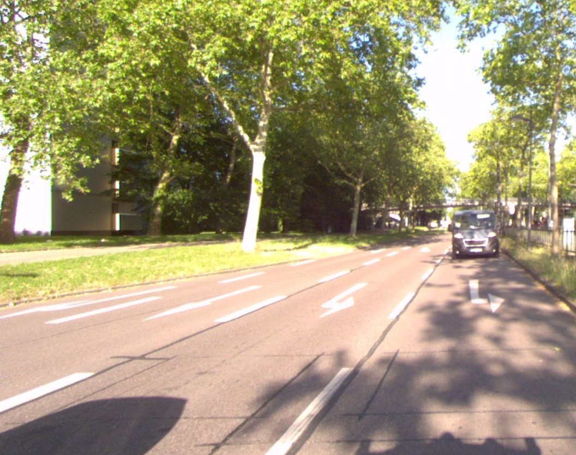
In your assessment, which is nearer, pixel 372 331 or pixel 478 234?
pixel 372 331

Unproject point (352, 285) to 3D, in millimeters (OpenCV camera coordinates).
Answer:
(1911, 1664, 14542)

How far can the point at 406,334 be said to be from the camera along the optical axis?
7.55m

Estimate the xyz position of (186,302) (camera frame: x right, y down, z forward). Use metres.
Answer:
(-2.11, 1.75, 13.02)

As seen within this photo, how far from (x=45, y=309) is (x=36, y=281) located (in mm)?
2656

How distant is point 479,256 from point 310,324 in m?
15.7

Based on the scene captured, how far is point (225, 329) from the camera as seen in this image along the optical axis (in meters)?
9.37

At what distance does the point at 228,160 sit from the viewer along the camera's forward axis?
143 feet

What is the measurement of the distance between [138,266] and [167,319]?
8137 millimetres

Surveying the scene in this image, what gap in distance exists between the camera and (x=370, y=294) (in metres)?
12.2

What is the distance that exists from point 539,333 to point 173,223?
35.2 m

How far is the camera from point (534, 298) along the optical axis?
959 centimetres

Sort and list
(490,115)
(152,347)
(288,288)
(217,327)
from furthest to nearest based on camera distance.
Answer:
1. (490,115)
2. (288,288)
3. (217,327)
4. (152,347)

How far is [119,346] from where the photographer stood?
8744 mm

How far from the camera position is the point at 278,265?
2186 cm

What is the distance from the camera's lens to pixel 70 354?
8498 millimetres

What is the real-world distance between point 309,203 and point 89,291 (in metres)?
45.5

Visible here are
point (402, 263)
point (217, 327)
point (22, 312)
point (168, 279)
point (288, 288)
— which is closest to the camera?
point (217, 327)

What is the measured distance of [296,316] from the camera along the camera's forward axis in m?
10.1

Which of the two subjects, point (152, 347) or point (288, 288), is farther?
point (288, 288)

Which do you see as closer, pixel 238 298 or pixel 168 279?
pixel 238 298

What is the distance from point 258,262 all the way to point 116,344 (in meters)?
13.0

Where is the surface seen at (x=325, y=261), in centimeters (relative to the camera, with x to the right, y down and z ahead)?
(195, 159, 2440)
